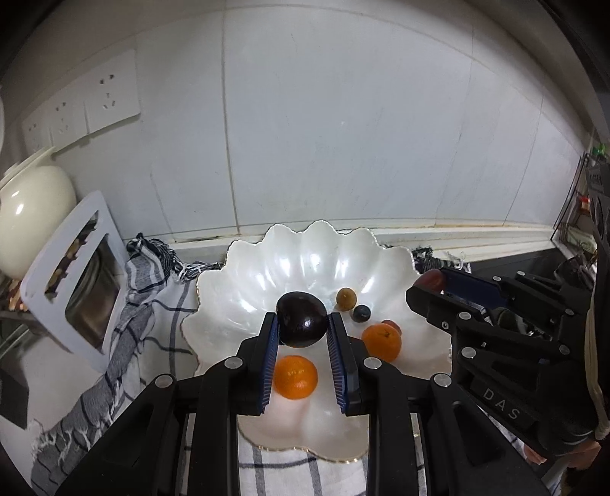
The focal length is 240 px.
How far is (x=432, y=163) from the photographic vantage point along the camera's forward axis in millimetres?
297

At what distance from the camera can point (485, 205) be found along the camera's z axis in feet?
1.202

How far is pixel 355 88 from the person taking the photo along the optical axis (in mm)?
218

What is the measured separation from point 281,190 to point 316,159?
0.205ft

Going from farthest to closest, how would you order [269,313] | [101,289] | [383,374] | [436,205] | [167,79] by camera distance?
[436,205] → [101,289] → [167,79] → [269,313] → [383,374]

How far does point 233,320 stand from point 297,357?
8.5cm

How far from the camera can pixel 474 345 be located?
0.267ft

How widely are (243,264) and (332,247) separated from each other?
125 millimetres

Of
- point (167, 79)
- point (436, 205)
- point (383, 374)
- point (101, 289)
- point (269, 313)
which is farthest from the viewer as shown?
point (436, 205)

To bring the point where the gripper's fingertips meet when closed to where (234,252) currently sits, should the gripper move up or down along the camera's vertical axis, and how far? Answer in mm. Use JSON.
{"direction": "up", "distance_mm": 43}

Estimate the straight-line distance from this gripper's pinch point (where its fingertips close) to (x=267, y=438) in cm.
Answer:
10.2

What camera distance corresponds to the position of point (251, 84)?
7.92 inches

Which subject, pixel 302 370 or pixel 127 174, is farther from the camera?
pixel 127 174

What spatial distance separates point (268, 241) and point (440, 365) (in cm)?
25.2

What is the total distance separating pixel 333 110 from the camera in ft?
0.772

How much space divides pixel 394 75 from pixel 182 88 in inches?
9.82

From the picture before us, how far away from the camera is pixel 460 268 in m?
0.350

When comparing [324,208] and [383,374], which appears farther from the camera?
[324,208]

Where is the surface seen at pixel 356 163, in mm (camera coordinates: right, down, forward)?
(73, -127, 289)

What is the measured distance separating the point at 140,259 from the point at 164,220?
68mm

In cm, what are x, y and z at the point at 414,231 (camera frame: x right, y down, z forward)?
(19.5, -4.8, 37.3)

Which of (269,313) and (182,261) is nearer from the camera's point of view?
(269,313)

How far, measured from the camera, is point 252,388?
69 mm

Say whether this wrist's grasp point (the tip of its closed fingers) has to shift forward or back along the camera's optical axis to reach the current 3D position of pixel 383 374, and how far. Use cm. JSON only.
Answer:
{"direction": "back", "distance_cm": 6.0}

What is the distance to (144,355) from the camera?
0.714 ft

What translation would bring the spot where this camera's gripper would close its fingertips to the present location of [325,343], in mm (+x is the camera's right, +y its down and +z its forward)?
(27, 62, 126)

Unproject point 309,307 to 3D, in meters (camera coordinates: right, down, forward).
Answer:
(0.004, 0.024, 0.112)
